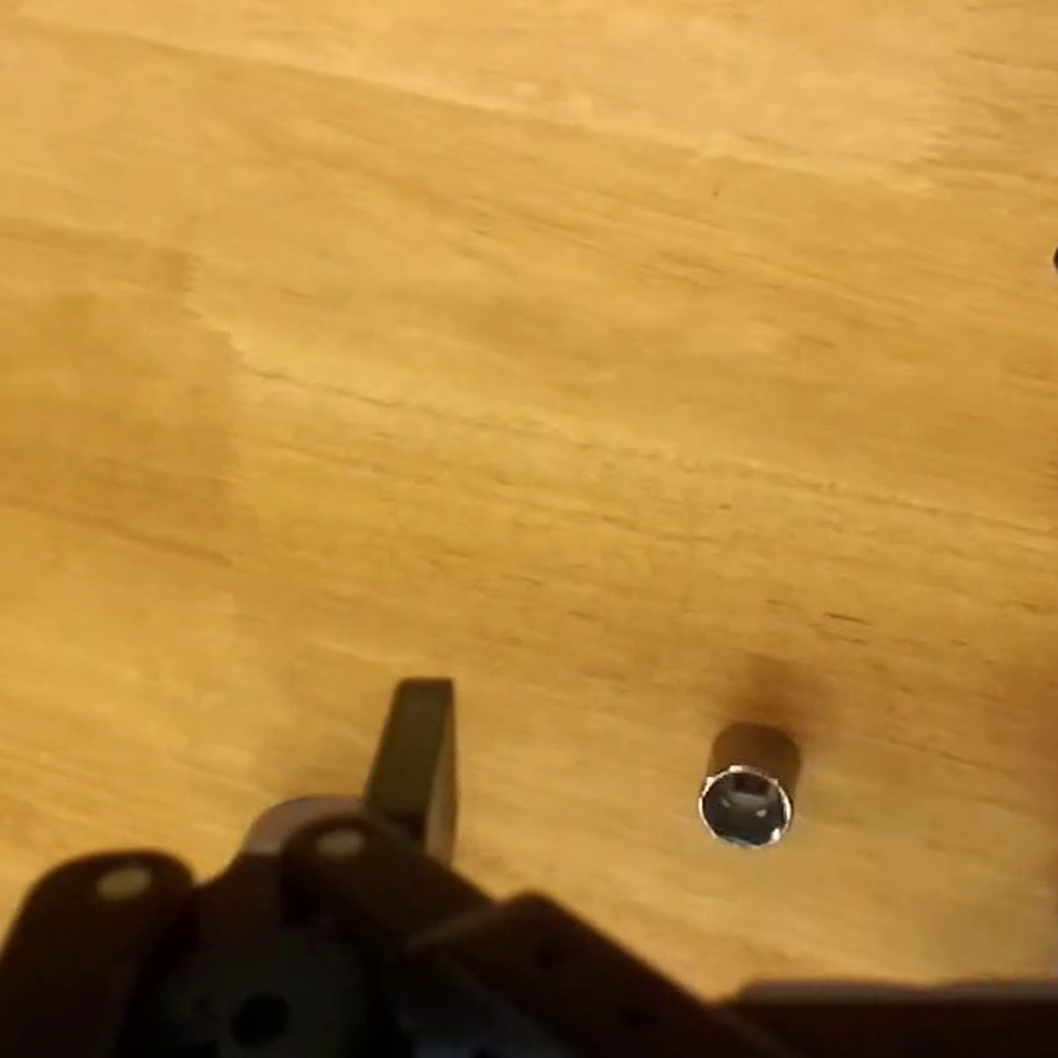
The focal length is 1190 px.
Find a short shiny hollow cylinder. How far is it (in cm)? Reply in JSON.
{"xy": [756, 761], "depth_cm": 34.1}
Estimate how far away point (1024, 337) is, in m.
0.305
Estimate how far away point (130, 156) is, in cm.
35.0
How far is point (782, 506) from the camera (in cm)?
33.6
